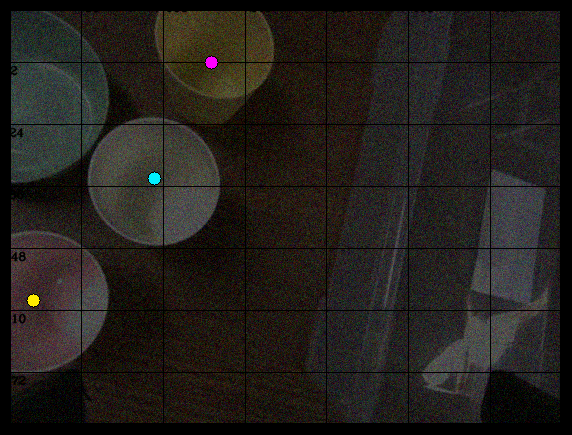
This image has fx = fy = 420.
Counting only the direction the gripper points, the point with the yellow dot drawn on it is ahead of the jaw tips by 17.6 centimetres.
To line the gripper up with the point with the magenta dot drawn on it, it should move 6.2 centimetres to the left and 5.5 centimetres up.
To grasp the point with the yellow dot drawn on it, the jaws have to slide left.
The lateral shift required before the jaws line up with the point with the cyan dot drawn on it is 10.4 centimetres to the left.
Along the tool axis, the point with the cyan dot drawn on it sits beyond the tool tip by 24.4 centimetres.
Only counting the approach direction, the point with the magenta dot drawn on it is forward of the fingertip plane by 30.1 centimetres.
